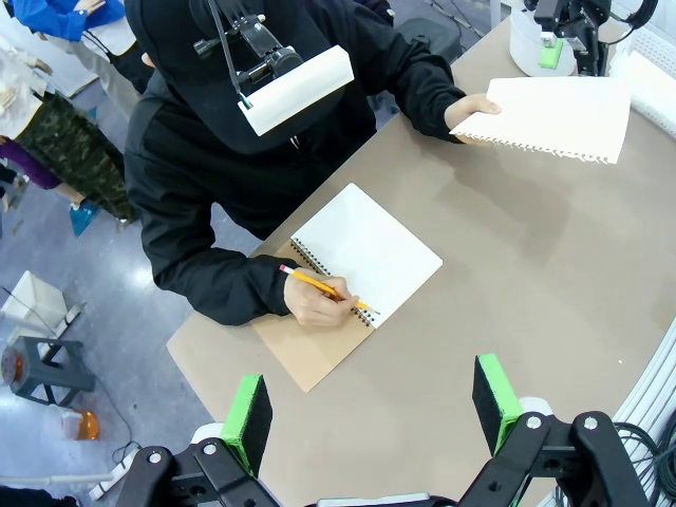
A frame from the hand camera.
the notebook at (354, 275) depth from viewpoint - 57.6 centimetres.
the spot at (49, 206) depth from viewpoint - 228.6 centimetres.
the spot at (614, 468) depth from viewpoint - 6.3 centimetres.
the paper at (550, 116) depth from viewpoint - 38.4 centimetres.
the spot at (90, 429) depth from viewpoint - 150.5 centimetres.
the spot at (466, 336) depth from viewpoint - 50.4 centimetres.
